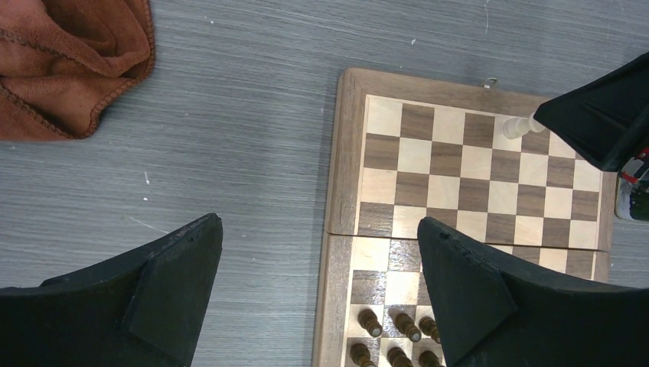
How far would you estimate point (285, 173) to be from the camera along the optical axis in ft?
0.974

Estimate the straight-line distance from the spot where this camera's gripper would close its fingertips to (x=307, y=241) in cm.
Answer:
15.6

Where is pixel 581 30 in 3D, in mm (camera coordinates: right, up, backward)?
(274, 166, -349)

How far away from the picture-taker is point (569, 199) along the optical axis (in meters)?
0.320

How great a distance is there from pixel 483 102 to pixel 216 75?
9.48 inches

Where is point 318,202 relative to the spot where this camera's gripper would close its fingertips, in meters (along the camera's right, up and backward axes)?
(-0.003, 0.002, -0.153)

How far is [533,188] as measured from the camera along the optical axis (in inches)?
12.32

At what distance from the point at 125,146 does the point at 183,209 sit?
70 mm

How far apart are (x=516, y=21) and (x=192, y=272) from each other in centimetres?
38.4

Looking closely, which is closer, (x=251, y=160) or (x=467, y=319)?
(x=467, y=319)

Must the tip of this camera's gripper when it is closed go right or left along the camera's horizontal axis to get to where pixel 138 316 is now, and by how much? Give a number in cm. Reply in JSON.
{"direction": "left", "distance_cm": 4.4}

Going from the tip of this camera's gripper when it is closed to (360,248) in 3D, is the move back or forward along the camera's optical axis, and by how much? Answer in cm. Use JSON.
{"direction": "forward", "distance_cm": 13.4}

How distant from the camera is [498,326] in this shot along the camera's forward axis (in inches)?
3.16

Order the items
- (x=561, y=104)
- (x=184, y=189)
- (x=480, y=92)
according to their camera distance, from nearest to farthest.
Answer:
(x=561, y=104) → (x=184, y=189) → (x=480, y=92)

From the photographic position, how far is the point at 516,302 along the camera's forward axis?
0.238 ft

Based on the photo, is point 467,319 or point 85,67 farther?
point 85,67

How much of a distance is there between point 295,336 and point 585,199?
1.016ft

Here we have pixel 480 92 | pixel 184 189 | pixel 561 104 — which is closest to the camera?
pixel 561 104

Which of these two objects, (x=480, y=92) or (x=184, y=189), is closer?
(x=184, y=189)

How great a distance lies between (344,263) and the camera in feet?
0.922

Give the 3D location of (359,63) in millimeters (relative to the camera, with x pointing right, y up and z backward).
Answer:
(32, 114, -307)

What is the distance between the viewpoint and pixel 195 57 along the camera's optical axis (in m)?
0.282

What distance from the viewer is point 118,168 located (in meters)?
0.273

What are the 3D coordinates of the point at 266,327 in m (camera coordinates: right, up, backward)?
(-0.052, -0.128, -0.296)

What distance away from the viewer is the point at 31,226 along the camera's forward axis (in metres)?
0.262

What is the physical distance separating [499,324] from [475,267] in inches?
0.64

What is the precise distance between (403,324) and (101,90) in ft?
0.990
